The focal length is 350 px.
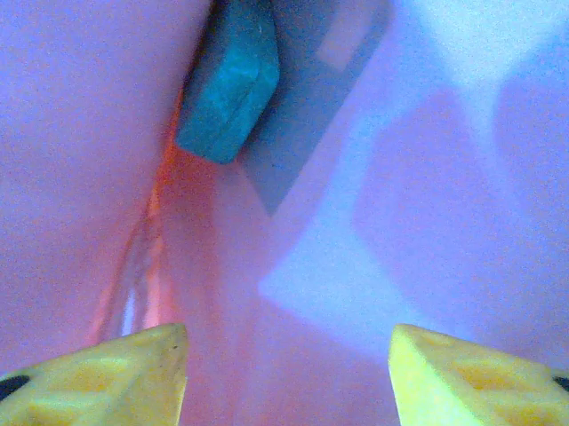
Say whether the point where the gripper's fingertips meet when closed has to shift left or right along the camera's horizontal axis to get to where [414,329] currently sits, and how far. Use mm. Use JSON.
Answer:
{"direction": "right", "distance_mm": 31}

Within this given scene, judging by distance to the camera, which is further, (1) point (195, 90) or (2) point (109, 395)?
(1) point (195, 90)

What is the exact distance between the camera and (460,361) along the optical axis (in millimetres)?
71

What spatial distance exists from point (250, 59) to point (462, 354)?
15.0 centimetres

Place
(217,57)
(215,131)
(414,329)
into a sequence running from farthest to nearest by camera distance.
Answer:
(215,131) → (217,57) → (414,329)

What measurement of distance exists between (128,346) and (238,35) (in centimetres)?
14.9

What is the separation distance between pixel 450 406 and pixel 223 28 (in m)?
0.182

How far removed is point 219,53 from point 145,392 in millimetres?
152

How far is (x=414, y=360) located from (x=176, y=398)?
0.058 m

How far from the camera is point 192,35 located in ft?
0.621

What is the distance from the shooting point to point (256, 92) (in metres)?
0.175

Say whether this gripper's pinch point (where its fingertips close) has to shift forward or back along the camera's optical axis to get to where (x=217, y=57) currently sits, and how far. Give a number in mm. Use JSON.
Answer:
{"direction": "forward", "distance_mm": 78}

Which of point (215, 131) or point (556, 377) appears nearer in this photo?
point (556, 377)

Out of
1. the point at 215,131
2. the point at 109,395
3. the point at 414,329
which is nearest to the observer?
the point at 109,395

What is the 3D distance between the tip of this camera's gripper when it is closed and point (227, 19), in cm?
15.9

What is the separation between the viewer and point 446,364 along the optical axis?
6.9 cm

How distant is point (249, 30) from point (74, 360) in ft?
0.542

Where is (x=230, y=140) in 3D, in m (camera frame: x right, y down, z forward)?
(-0.032, -0.039, 0.195)

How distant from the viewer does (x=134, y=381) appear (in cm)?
6.4

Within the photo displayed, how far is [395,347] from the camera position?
89 millimetres

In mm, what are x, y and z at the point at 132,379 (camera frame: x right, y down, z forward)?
(-29, 31, 64)

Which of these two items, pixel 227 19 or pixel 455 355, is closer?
pixel 455 355

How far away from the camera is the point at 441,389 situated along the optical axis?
0.064 meters

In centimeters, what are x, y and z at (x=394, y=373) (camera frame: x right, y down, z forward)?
(2.8, 4.3, 9.0)

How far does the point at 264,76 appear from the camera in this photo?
0.170 meters

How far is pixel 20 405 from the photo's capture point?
5.7cm

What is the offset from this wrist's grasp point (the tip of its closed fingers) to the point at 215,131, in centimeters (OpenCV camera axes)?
(-4.0, -7.8, 9.8)
